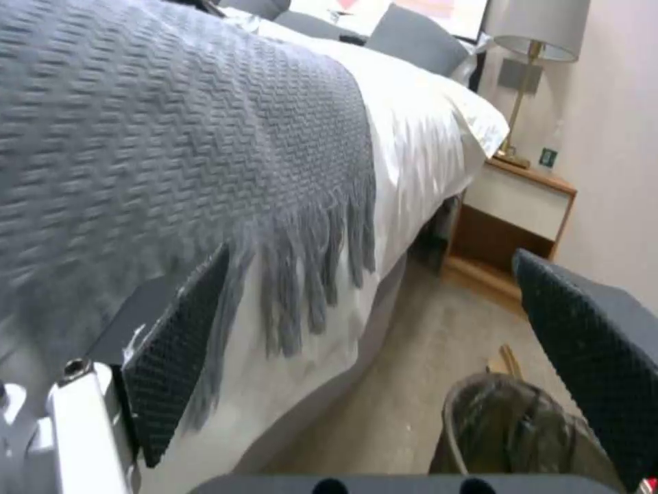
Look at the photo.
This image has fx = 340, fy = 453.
depth of the spot at (338,259) (centimeters):
34
further back: the spot at (346,209) or the spot at (65,256):
spot at (346,209)
nearer to lens (the spot at (421,46) / the spot at (471,132)):
spot at (471,132)
farther item, the spot at (578,221) vs the spot at (94,38):
spot at (578,221)
the spot at (471,132)–the spot at (346,209) distance (centimeters):
89
